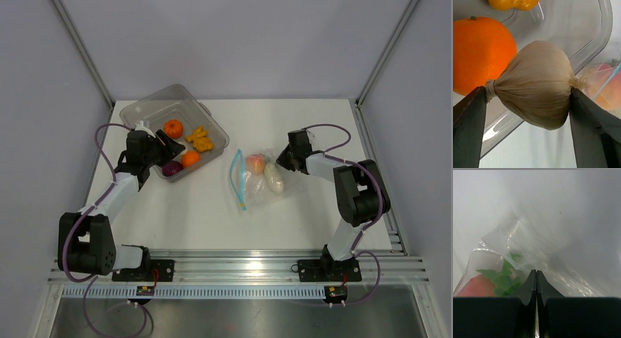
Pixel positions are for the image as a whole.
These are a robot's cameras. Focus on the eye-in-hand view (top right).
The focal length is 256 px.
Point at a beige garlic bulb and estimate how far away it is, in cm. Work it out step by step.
Position in the image: (535, 81)
Endpoints: (518, 116), (557, 47)
Apparent size = sqrt((557 - 518)^2 + (116 - 47)^2) = 79 px
Physical size ≈ 4.4 cm
Depth = focal length * physical size / apparent size = 256 * 4.4 / 79 = 14.3 cm
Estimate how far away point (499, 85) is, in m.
0.137
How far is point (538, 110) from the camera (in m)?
0.133
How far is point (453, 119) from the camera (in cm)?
9.4
